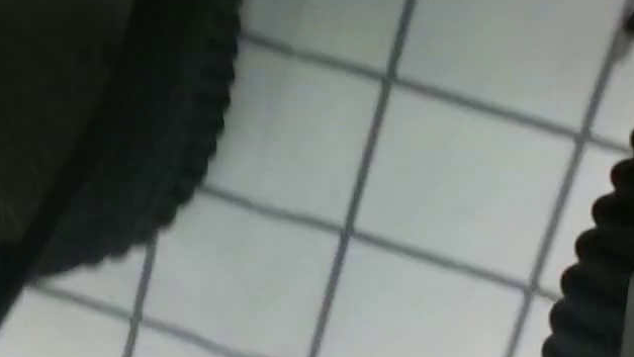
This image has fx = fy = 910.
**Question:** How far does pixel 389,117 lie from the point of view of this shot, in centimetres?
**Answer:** Roughly 20.9 centimetres.

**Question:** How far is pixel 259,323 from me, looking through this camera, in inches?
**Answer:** Somewhere near 9.0 inches.

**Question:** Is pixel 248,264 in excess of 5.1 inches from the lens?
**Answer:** Yes.

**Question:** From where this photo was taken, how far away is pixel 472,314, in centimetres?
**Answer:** Roughly 22.1 centimetres from the viewpoint.

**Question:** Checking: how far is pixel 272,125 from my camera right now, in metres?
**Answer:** Approximately 0.213 metres.

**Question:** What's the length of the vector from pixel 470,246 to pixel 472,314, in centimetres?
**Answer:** 1.7 centimetres or so.

